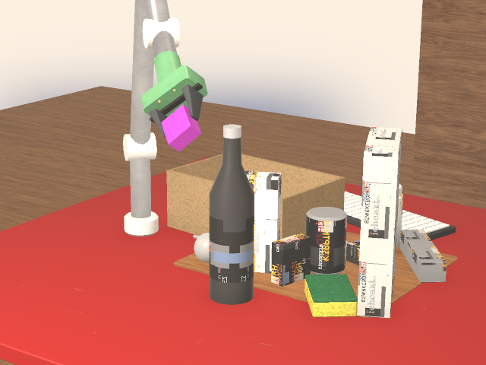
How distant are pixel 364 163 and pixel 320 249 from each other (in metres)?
0.282

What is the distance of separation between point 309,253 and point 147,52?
18.91 inches

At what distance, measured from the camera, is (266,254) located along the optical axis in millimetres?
1925

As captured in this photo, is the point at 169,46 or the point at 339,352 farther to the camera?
the point at 169,46

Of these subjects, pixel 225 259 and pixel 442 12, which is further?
pixel 442 12

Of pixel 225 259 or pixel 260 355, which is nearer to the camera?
pixel 260 355

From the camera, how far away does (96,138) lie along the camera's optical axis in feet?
21.861

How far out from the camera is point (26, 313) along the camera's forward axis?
69.13 inches

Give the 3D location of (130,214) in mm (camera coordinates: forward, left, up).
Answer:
(2153, 227, -64)

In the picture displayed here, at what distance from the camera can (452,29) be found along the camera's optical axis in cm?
471.4

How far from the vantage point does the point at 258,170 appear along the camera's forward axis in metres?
2.250

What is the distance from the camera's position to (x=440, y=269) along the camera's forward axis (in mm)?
1893

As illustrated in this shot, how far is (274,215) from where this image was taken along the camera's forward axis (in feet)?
6.240

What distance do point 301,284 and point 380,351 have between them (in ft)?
0.957

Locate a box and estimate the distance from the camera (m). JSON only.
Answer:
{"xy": [379, 221], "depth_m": 1.702}

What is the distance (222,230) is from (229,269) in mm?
70

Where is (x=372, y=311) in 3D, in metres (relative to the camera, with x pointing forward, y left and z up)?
(1.747, -0.213, -0.212)

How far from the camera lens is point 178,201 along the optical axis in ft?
7.045

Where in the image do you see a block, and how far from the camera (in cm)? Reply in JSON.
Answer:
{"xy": [181, 128], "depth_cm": 172.7}
